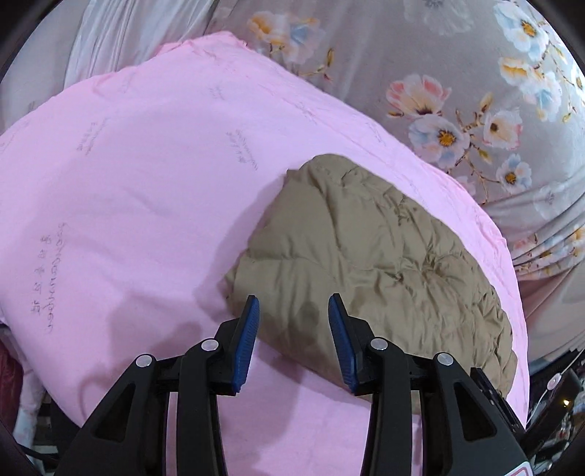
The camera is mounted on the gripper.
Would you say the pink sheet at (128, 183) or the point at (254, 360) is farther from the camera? pink sheet at (128, 183)
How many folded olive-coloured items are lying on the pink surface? There is one folded olive-coloured item on the pink surface.
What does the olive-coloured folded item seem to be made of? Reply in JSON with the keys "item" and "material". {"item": "olive-coloured folded item", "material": "fabric"}
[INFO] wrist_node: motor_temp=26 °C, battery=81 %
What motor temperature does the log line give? The log line gives a motor temperature of 26 °C.
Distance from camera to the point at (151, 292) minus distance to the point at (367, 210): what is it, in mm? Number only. -72
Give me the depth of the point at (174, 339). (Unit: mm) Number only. 137
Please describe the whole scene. A folded, shiny olive-coloured piece of fabric lies on a surface covered with a smooth pink sheet. Fabric with a large floral pattern is bunched up behind it, and paler fabric is at the upper left. Black gripper fingers reach in from the bottom of the picture.
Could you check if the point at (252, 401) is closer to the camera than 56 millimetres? no
